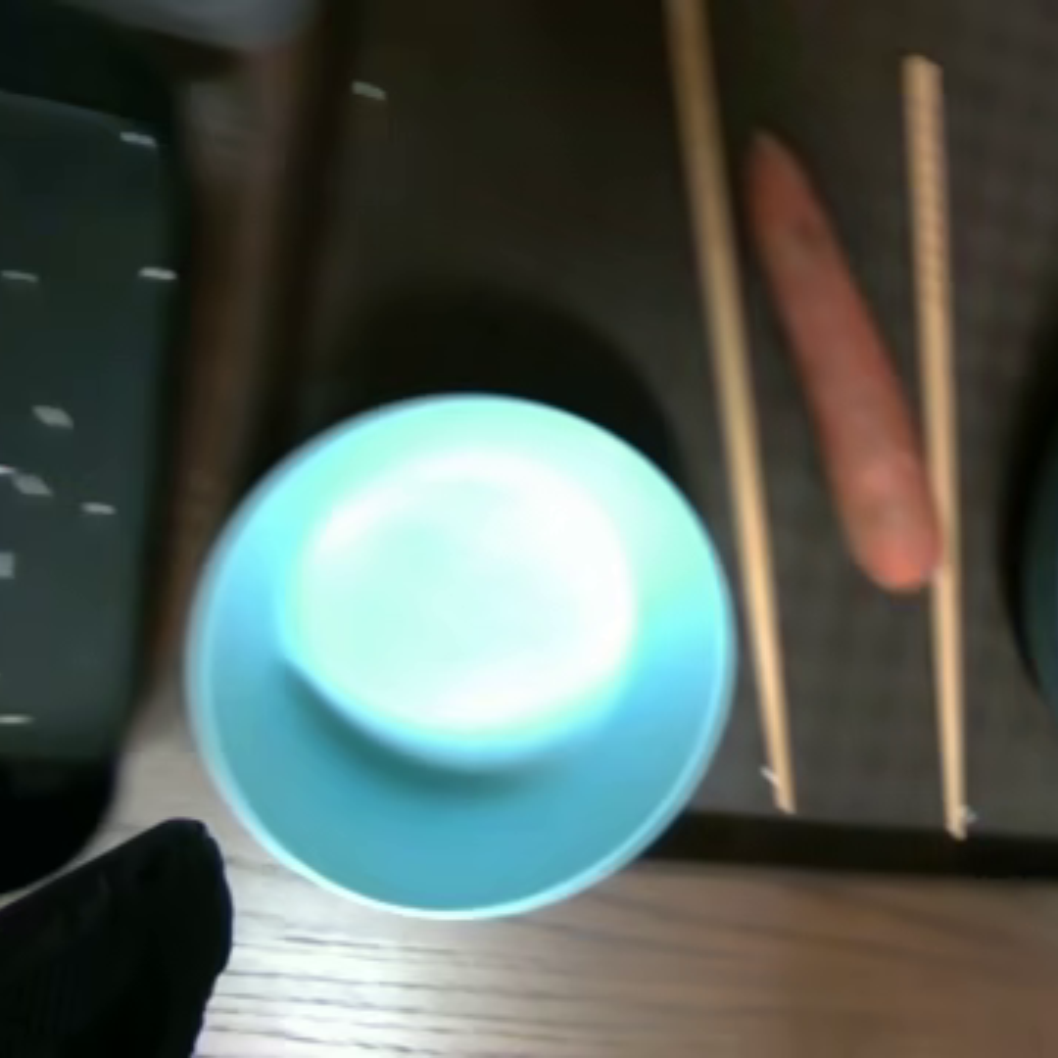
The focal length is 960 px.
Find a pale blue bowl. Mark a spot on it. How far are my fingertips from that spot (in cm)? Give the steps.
Where the fingertips would meet: pixel (659, 869), depth ≈ 9.5 cm
Pale blue bowl: pixel (456, 821), depth ≈ 24.0 cm
Ahead = object depth - fingertip depth = 24.0 - 9.5 = 14.5 cm
Right of the fingertips ≈ -5.2 cm
Down from the fingertips ≈ 3.9 cm
Straight-line distance = √(ahead² + right² + down²) = √(14.5² + (-5.2)² + 3.9²) = 15.9 cm
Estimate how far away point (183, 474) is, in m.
0.236
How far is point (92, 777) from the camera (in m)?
0.234
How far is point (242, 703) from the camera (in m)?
0.214
